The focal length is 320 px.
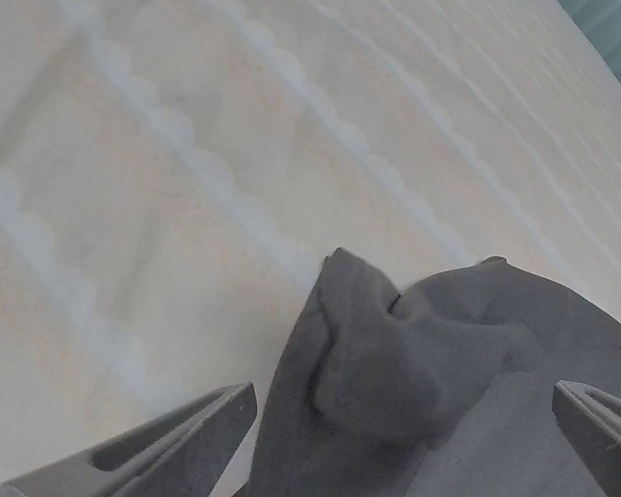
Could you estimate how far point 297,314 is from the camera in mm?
140

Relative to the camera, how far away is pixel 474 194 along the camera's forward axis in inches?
7.76

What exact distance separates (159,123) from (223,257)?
0.071m

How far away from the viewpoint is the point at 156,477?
5.9 centimetres

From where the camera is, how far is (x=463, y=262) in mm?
176

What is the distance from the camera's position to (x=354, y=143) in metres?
0.177

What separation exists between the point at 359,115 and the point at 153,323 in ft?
0.500

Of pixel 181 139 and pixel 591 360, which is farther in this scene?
pixel 591 360

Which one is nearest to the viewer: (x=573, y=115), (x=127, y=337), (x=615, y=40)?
(x=127, y=337)

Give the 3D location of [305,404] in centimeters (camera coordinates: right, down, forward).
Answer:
(-0.4, 6.3, 12.6)

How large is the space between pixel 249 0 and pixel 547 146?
0.300m

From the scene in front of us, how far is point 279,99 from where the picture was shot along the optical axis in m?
0.170

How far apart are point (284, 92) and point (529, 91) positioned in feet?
0.980

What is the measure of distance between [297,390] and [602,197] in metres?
0.398

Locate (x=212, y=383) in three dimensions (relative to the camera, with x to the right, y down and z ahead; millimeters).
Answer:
(-39, 51, 122)

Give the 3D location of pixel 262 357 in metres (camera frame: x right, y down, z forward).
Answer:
(-0.020, 0.044, 0.131)

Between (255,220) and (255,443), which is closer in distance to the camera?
(255,443)

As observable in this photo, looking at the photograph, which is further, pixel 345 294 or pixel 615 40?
pixel 615 40

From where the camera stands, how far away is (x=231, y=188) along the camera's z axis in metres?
0.148

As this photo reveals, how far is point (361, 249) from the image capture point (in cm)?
15.8

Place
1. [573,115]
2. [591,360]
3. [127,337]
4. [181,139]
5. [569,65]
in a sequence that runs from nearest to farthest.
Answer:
1. [127,337]
2. [181,139]
3. [591,360]
4. [573,115]
5. [569,65]

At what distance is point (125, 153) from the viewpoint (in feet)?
0.450

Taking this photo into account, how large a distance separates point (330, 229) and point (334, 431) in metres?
0.090
